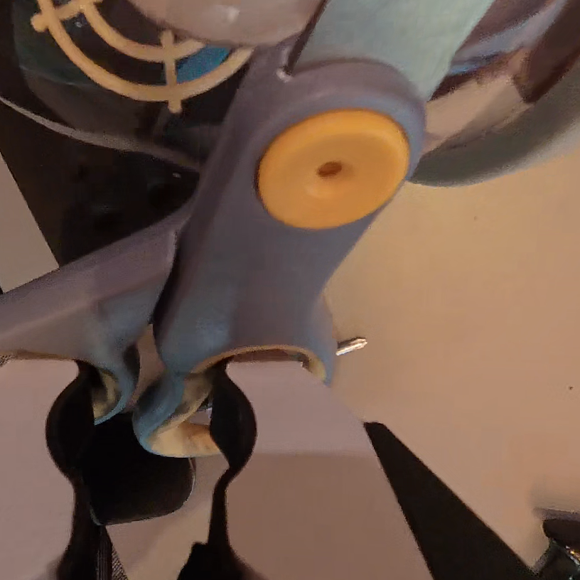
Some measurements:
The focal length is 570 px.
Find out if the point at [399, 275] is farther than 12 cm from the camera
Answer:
yes
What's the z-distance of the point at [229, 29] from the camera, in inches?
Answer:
That's 3.1 in.
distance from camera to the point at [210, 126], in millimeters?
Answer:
About 99 mm.
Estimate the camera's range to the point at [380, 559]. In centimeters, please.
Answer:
Looks like 7.2 cm.
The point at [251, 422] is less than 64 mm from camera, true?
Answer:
no
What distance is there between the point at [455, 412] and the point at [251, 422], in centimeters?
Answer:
It comes to 18.4 cm.
